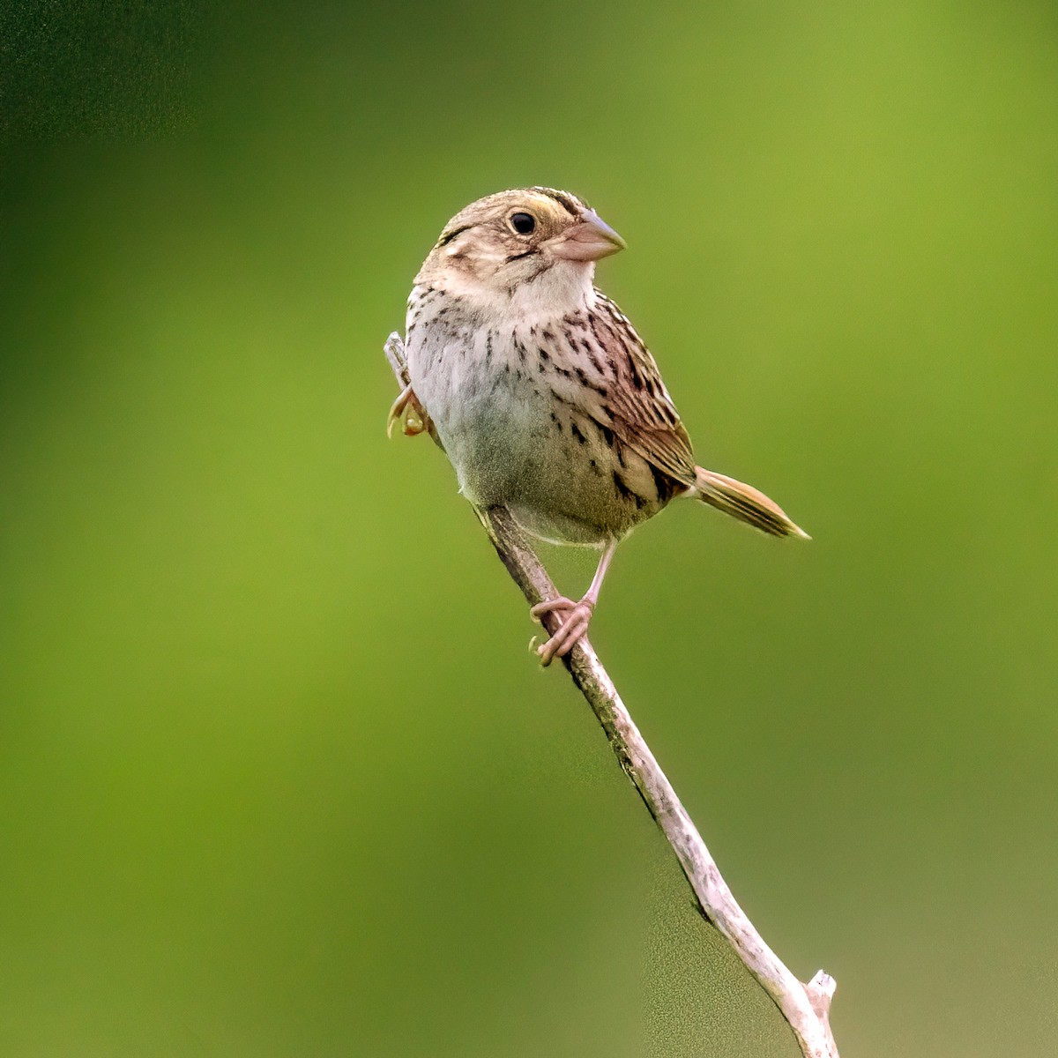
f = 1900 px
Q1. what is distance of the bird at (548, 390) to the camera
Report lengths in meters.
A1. Roughly 0.380 m

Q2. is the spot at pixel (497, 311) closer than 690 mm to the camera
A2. Yes

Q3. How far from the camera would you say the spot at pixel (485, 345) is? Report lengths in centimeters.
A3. Roughly 37.6 cm

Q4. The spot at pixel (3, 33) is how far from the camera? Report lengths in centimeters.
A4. Roughly 42.7 cm

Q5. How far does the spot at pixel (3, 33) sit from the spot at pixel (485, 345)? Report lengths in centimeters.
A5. Roughly 14.2 cm

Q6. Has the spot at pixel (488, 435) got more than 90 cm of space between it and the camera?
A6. No

